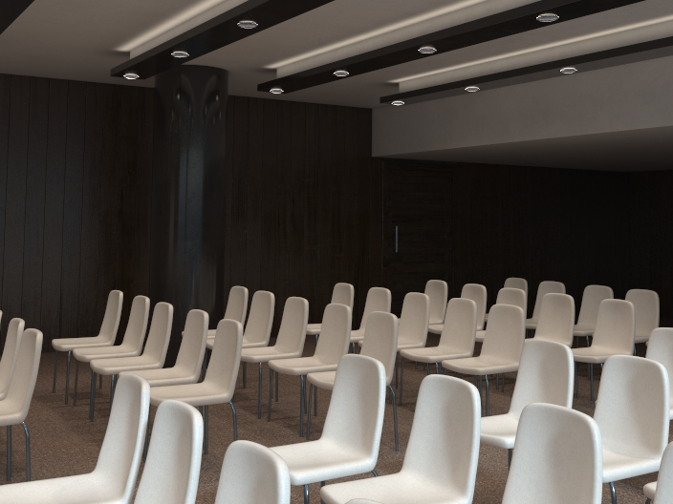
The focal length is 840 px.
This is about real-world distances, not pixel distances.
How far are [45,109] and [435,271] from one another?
606 centimetres

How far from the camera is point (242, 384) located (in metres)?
8.02

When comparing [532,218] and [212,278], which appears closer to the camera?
[212,278]

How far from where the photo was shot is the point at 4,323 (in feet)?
30.8

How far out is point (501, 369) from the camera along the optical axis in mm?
6401

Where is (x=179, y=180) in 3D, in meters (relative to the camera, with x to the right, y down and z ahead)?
(-1.63, -0.74, 8.61)

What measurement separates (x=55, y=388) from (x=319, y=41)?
3.94m

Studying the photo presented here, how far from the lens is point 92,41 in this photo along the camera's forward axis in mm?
7461

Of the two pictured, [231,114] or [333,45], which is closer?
[333,45]

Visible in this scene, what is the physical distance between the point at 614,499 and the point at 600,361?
130 inches

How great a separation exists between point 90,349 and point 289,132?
200 inches

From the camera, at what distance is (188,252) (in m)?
8.66

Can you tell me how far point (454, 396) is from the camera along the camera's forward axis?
141 inches

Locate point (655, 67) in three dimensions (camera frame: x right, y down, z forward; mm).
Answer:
(3014, -1749, 7847)

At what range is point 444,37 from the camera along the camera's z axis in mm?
6173

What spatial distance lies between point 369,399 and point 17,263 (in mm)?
6578

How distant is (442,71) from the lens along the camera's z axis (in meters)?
8.82

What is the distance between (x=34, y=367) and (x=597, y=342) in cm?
482

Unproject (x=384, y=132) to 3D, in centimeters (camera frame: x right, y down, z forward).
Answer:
(67, -168, 1161)

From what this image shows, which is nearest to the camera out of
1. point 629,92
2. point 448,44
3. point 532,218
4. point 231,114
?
point 448,44

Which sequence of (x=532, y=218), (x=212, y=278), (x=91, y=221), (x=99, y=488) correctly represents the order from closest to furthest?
1. (x=99, y=488)
2. (x=212, y=278)
3. (x=91, y=221)
4. (x=532, y=218)

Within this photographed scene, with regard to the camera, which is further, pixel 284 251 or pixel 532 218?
pixel 532 218

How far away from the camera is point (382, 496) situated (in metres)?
3.46
